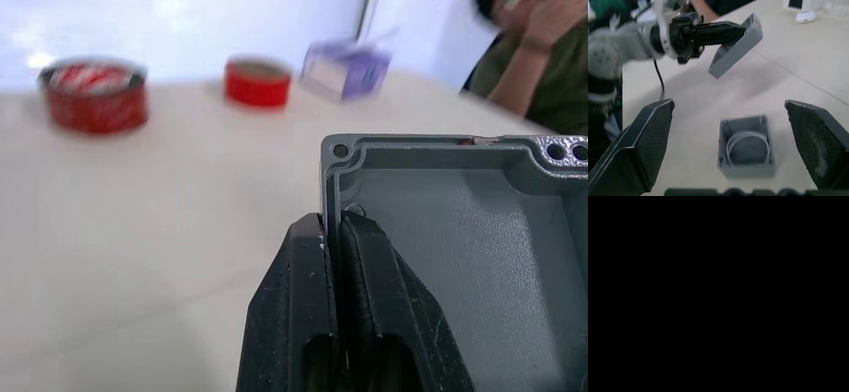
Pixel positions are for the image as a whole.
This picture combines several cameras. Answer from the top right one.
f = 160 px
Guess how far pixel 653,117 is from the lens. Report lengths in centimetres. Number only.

7.2

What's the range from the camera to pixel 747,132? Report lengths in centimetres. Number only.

23.3

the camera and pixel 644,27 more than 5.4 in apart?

Yes

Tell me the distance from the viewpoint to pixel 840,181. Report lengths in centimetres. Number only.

6.0

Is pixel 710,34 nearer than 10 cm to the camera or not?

No

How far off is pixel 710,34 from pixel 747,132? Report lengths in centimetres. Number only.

15.3

